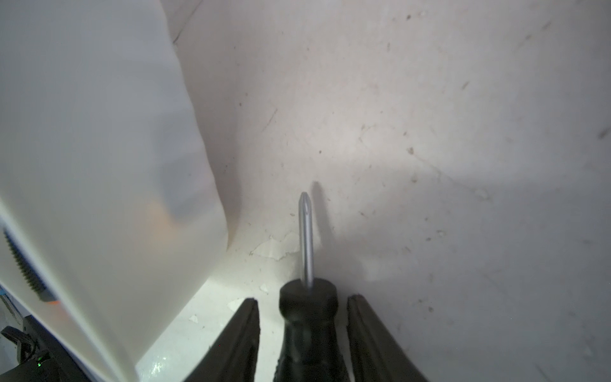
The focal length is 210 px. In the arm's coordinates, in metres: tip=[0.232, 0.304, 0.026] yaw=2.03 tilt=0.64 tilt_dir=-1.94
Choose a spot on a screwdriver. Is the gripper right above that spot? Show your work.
Screwdriver: pixel (310, 360)
Where the gripper would land: (303, 310)
Offset right in the picture ≈ 0.010 m
Offset up in the picture ≈ -0.009 m
Picture right, in the arm's axes = (cos(yaw), sin(yaw)) = (cos(2.03), sin(2.03)) = (-0.443, 0.896)
Picture up, in the arm's axes = (-sin(yaw), cos(yaw)) = (-0.896, -0.443)
Move = offset right × picture right + offset up × picture up = 0.010 × (-0.443, 0.896) + (-0.009) × (-0.896, -0.443) = (0.004, 0.013) m
Goal = tip + move = (0.232, 0.304) + (0.004, 0.013) = (0.236, 0.317) m
Distance to move = √(0.004² + 0.013²) = 0.014 m
Lined up (within 0.02 m)? 0.014 < 0.02, so yes
